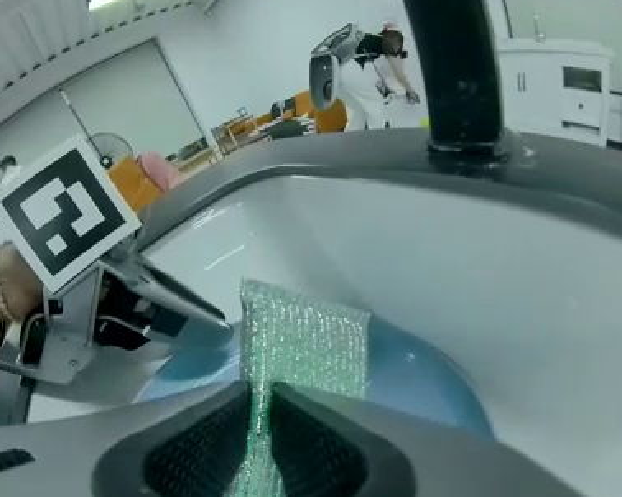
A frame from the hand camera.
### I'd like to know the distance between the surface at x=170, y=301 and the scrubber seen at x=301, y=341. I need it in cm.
9.7 cm

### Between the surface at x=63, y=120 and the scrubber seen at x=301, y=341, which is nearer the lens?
the scrubber seen at x=301, y=341

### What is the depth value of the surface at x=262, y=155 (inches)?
13.4 in

